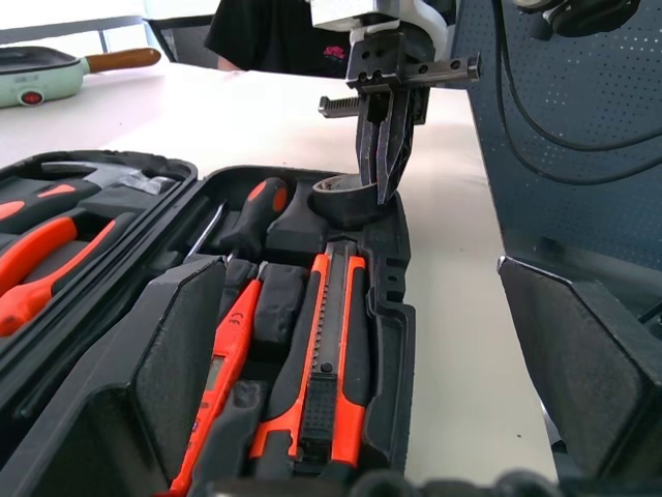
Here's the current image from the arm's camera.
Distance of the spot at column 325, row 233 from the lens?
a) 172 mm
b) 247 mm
b) 247 mm

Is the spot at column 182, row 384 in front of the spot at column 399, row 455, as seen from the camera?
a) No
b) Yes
b) Yes

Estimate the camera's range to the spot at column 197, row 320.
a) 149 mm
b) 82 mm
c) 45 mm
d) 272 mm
b) 82 mm

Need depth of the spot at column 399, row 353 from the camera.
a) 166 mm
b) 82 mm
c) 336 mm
a) 166 mm

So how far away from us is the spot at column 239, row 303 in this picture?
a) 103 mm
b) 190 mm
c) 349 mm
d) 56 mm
b) 190 mm

